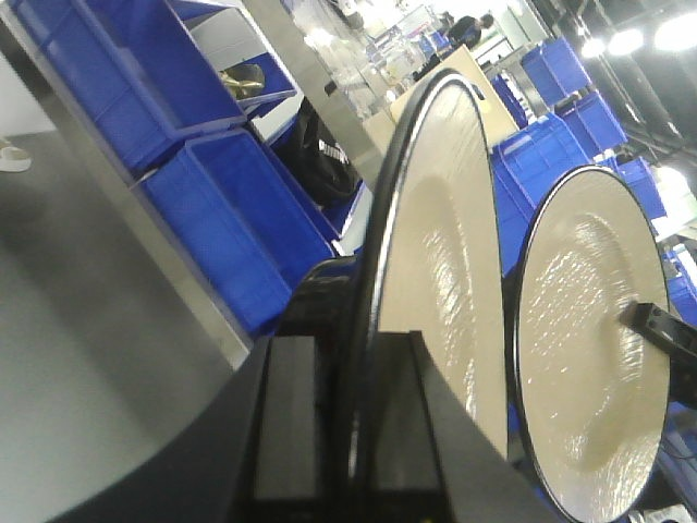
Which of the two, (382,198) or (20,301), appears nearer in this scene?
(382,198)

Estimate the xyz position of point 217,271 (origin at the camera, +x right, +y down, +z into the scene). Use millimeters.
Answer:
(-255, 75, 1128)

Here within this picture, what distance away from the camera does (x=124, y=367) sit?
137.3 cm

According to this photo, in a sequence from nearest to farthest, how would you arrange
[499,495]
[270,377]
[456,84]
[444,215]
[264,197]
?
[499,495], [270,377], [456,84], [444,215], [264,197]

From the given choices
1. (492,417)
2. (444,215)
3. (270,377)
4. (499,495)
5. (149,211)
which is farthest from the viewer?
(149,211)

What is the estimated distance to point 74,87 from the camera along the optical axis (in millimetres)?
1091

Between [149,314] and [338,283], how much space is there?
4.990ft

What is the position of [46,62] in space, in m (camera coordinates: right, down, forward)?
(-0.590, -0.350, 1.089)

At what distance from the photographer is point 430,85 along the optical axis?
0.466ft

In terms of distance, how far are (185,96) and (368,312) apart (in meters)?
1.335

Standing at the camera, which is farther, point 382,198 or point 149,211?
point 149,211

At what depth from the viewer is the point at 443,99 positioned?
16.7cm

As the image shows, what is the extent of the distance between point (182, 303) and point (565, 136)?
1180 mm

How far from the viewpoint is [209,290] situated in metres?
1.124

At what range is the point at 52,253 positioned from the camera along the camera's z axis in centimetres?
137.3

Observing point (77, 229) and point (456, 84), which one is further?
point (77, 229)

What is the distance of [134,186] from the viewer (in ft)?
3.633

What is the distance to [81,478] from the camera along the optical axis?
113.1 centimetres

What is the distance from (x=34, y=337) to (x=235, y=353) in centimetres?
47.8

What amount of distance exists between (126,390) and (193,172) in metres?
0.620

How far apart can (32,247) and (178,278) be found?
1.577 ft

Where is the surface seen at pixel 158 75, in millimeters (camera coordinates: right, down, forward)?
(-444, -396, 1331)

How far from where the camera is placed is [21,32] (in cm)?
107.8
